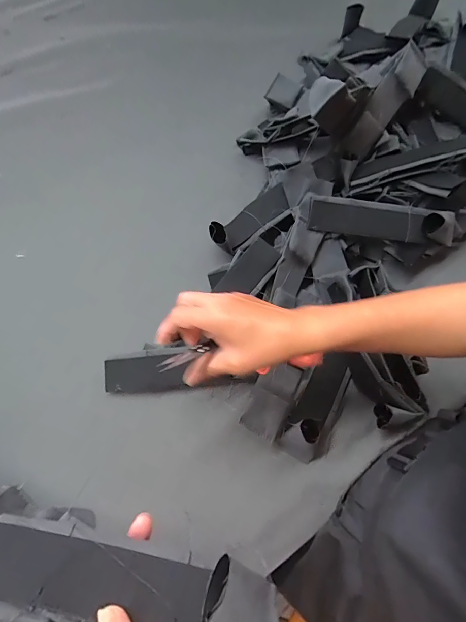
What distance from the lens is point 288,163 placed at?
518 millimetres

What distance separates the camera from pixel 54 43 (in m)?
0.620

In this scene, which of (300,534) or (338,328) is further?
(300,534)

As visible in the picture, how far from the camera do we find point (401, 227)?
0.457 meters

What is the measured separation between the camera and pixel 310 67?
2.101ft

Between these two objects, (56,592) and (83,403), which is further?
(83,403)

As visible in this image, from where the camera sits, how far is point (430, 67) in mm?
468

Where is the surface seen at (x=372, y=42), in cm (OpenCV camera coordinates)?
(25.5, -48.9, 62.3)

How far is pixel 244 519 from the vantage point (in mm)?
392

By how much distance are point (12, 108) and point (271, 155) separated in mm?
435

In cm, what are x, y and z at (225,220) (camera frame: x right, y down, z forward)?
(-1.1, -13.9, 54.1)

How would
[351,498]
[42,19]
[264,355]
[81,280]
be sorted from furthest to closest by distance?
[42,19] > [81,280] > [351,498] > [264,355]

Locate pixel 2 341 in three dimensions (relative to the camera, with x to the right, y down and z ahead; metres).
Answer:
(-0.310, 0.040, 0.489)

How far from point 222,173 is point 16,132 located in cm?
33.4

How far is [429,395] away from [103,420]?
42.2 centimetres

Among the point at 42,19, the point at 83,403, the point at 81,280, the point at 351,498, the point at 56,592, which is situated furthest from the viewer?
the point at 42,19

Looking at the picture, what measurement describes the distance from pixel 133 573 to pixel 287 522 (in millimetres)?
215

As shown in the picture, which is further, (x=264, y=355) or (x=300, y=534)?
(x=300, y=534)

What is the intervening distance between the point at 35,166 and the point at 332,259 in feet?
1.553

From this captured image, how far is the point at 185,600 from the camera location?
0.223 meters

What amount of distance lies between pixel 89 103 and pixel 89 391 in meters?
0.458

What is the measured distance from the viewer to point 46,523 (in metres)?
0.247

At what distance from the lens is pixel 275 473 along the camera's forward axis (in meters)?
0.414
